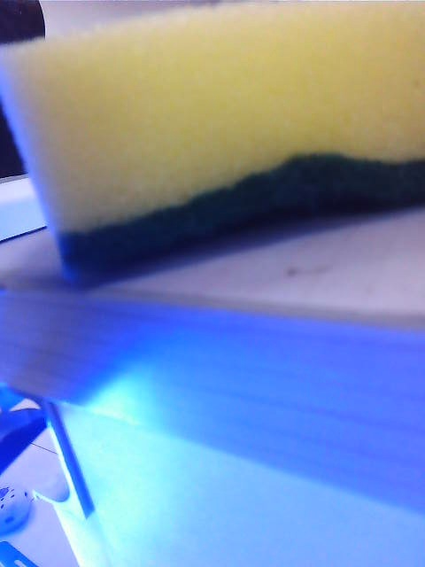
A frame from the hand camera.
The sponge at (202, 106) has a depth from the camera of 6.6 centimeters.
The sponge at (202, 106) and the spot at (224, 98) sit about 0.4 centimeters from each other.
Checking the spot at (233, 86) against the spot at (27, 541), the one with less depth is the spot at (233, 86).
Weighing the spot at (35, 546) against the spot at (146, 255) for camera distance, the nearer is the spot at (146, 255).
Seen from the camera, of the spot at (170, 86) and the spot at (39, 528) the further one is the spot at (39, 528).
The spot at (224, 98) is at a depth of 6.6 centimeters.
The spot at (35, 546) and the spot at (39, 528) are 3.8 centimeters apart.
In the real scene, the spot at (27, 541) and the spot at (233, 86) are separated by 107.3 centimeters, point to point.
